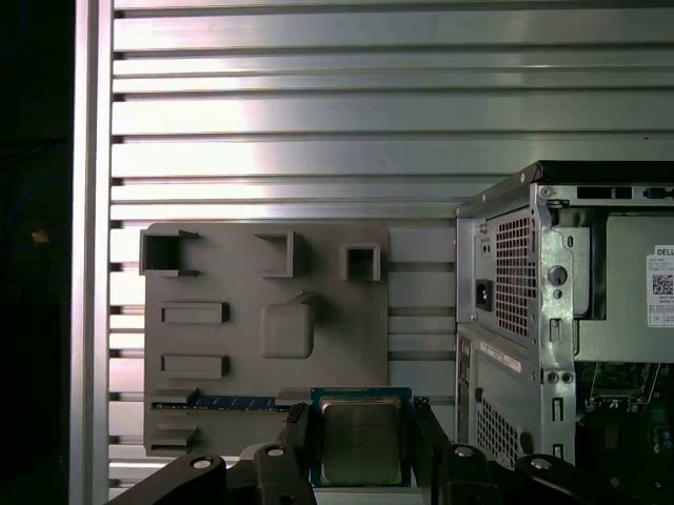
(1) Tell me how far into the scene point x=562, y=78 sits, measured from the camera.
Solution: 14.7 inches
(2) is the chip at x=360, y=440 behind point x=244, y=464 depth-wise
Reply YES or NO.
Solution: YES
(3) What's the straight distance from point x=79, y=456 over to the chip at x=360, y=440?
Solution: 14.2 inches
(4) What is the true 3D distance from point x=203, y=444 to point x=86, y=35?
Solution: 15.6 inches
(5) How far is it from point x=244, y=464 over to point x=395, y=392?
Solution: 2.5 inches
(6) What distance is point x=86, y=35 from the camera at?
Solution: 15.4 inches
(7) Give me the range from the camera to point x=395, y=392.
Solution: 6.0 inches
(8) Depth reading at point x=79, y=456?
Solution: 15.0 inches
